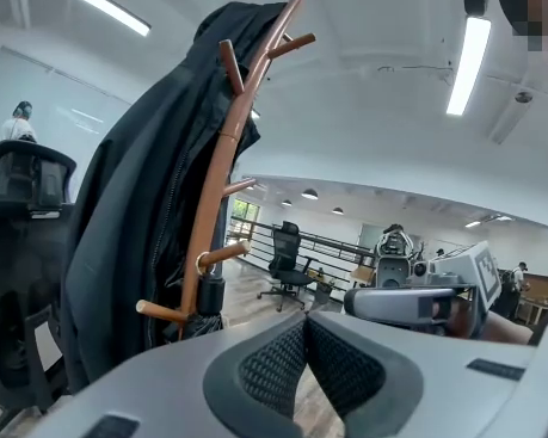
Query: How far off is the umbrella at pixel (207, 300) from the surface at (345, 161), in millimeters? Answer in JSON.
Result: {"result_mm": 3730}
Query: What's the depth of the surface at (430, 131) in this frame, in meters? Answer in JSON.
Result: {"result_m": 2.467}
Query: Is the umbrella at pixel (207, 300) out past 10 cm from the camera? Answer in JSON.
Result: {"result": true}
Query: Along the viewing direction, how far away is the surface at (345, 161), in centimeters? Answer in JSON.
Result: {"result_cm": 339.2}
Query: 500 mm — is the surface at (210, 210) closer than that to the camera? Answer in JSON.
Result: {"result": true}
